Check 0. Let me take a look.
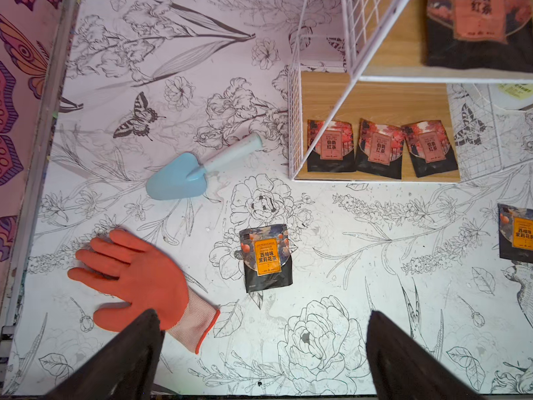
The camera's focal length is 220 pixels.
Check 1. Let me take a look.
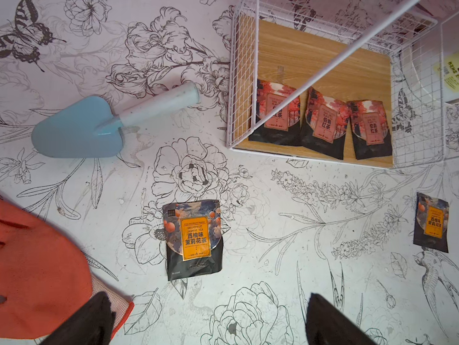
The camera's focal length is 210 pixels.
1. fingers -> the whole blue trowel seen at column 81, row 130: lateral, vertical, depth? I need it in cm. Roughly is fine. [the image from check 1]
left 16 cm, up 3 cm, forward 19 cm
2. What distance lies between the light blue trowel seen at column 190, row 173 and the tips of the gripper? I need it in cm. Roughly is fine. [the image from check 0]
31 cm
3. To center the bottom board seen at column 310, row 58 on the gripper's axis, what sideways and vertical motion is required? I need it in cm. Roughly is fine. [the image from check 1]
right 16 cm, up 10 cm
